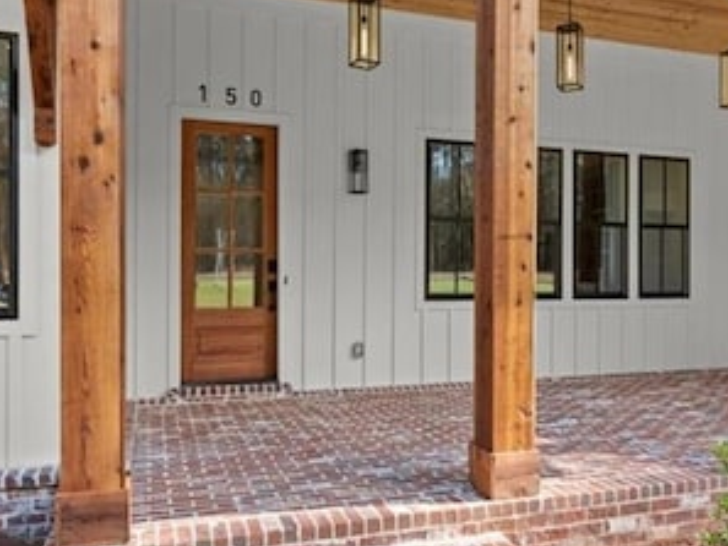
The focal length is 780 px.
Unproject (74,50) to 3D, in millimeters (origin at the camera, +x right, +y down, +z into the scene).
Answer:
(-997, -772, 2745)

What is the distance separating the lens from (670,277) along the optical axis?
296 inches

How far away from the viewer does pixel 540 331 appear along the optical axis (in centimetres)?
696

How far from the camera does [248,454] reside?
4170mm

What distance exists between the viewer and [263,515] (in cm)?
310

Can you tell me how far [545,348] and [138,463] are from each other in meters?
4.09

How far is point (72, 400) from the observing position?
2.75 meters

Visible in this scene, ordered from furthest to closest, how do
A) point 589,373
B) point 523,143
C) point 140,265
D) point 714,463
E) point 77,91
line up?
point 589,373 > point 140,265 > point 714,463 > point 523,143 > point 77,91

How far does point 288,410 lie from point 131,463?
5.39ft

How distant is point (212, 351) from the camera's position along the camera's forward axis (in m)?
5.98

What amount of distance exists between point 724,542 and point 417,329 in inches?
151

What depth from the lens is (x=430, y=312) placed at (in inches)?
259

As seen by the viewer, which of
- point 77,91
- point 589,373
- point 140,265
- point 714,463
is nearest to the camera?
point 77,91

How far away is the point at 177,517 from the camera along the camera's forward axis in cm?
307

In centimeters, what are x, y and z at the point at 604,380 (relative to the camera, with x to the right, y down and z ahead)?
(216, 97, 688)

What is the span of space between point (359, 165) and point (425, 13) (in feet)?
4.59

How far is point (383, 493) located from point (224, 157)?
11.2 ft

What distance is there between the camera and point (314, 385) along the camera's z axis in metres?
6.17

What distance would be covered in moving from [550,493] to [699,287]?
4.90 m

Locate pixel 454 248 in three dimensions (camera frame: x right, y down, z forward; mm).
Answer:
(789, -209, 6678)

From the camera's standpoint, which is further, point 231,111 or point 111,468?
point 231,111

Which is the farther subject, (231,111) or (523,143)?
(231,111)
